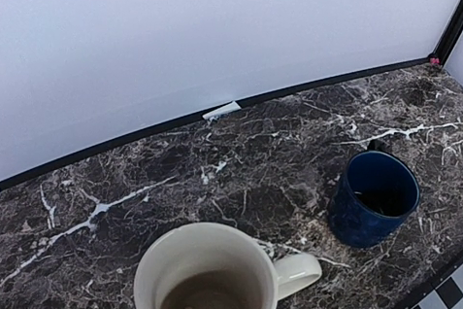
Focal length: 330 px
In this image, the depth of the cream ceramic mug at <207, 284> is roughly 30.4cm.
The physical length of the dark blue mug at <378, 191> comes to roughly 11.5cm.
